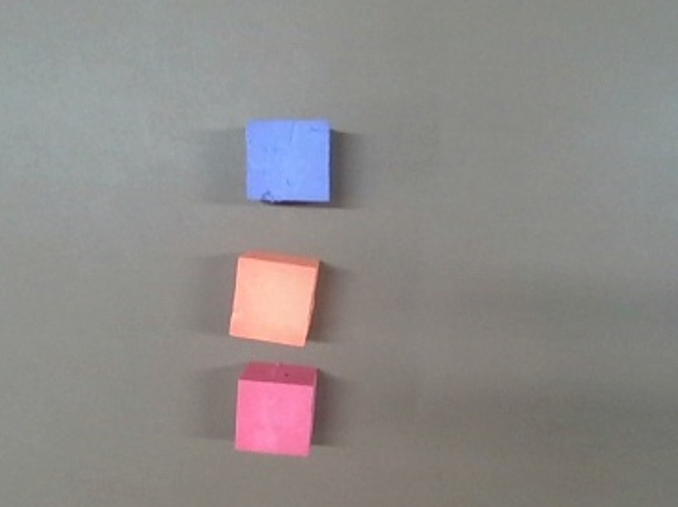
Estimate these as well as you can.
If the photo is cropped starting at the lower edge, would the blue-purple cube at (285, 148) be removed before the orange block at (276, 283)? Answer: no
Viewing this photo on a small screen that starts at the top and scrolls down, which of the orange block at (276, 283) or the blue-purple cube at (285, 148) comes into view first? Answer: the blue-purple cube
